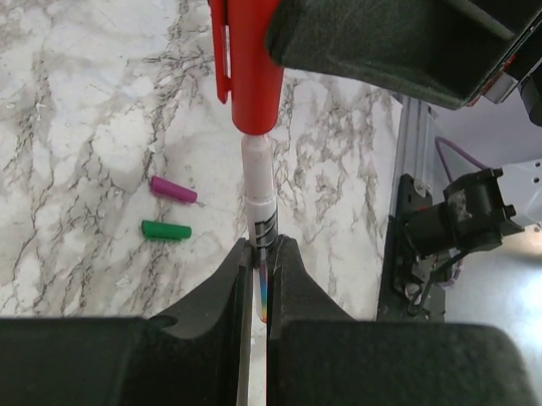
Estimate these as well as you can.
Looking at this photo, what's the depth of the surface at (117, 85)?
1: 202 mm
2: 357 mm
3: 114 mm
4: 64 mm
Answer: 2
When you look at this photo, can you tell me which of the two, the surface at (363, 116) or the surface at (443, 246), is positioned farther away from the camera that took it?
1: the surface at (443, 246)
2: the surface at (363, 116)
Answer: 2
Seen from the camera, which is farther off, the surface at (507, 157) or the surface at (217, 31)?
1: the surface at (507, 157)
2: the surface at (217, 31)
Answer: 1
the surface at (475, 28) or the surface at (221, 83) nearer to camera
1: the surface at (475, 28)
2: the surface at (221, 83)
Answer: 2
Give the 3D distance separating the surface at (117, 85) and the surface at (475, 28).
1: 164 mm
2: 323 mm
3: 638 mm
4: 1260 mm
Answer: 2
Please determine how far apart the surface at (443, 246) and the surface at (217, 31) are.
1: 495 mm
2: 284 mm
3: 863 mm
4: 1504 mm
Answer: 1
